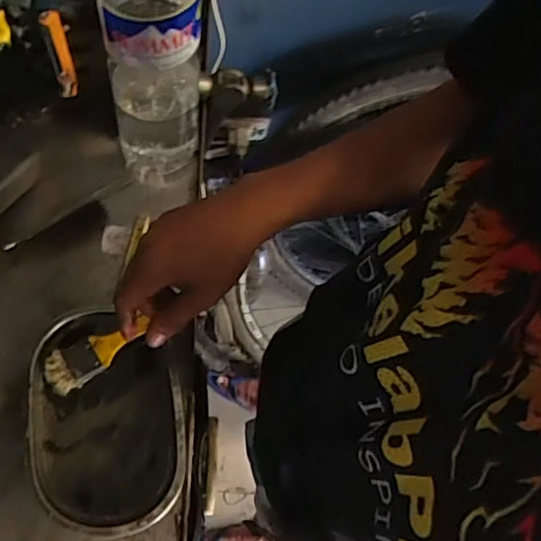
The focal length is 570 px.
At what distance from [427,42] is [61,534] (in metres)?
1.034

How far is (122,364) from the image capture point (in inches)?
22.46

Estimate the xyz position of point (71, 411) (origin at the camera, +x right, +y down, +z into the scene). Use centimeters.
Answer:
(-20.3, 14.4, 54.7)

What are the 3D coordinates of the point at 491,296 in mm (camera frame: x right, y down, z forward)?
(88, 12, 266)

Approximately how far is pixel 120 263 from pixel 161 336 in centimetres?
18.3

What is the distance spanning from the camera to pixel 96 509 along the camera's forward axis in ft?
1.732

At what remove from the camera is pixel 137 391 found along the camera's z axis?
569mm

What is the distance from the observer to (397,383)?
33.6 cm

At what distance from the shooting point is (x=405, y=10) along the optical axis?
1.082m

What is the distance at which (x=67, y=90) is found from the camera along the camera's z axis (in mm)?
617

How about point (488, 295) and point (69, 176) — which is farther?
point (69, 176)

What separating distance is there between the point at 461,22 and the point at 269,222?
0.835 m

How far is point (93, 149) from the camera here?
0.666m

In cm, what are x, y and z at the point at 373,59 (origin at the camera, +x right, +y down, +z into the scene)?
(18.1, -40.2, 119.0)

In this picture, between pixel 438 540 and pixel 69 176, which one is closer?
pixel 438 540

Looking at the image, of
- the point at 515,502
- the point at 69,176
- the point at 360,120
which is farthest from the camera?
the point at 360,120

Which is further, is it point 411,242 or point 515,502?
point 411,242

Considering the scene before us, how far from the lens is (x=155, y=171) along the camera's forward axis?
0.655 meters

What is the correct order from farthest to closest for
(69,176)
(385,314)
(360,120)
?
(360,120) > (69,176) > (385,314)

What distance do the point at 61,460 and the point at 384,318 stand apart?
355mm

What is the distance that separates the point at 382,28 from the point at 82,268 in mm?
752

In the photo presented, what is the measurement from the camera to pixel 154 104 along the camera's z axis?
0.635 metres

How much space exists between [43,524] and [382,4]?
0.982m
